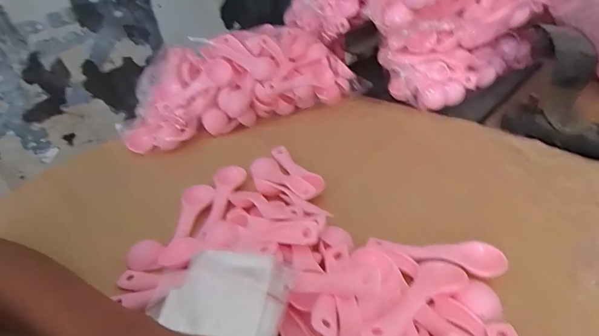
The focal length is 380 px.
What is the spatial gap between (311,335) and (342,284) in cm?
4.6

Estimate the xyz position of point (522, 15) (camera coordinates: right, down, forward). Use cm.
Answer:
(30.8, -21.1, 52.9)

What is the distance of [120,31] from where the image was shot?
39.81 inches

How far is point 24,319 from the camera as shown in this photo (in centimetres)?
26.9

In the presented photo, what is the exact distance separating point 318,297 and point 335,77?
38.9cm

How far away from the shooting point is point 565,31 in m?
0.49

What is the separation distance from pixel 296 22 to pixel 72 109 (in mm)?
676

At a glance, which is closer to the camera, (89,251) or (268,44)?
(89,251)

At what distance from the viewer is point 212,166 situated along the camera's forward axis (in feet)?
1.74

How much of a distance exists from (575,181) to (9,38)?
1.11 m

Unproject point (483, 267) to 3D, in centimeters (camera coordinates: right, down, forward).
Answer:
(15.0, 8.1, 31.1)

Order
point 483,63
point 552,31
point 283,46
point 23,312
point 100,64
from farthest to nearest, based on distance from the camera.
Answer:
point 100,64, point 283,46, point 483,63, point 552,31, point 23,312

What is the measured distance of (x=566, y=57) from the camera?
1.548ft

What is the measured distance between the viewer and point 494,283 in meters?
0.31

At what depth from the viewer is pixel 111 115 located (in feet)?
3.48

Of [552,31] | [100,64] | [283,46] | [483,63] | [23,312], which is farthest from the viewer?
[100,64]

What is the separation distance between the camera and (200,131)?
0.54m

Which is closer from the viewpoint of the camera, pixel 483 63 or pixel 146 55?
pixel 483 63

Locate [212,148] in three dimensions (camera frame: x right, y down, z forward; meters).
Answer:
(-0.122, -0.027, 0.538)

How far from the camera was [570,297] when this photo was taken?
0.967 ft

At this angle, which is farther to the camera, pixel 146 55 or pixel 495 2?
pixel 146 55

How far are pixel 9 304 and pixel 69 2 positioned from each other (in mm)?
902

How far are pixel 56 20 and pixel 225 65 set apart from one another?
2.155 ft
